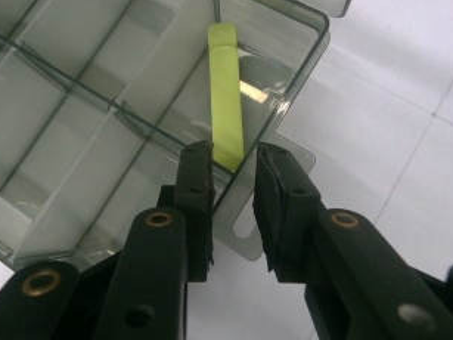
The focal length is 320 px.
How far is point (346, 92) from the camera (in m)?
0.147
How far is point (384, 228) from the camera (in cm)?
13.4
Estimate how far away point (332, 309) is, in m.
0.064
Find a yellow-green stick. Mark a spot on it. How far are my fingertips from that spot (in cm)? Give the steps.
Where the fingertips would meet: at (232, 181), depth ≈ 11.2 cm
Yellow-green stick: at (225, 89), depth ≈ 14.0 cm
Forward = object depth - fingertip depth = 14.0 - 11.2 = 2.8 cm
Right of the fingertips ≈ -0.1 cm
Down from the fingertips ≈ -3.8 cm
Total distance = √(forward² + right² + down²) = √(2.8² + (-0.1)² + (-3.8)²) = 4.7 cm
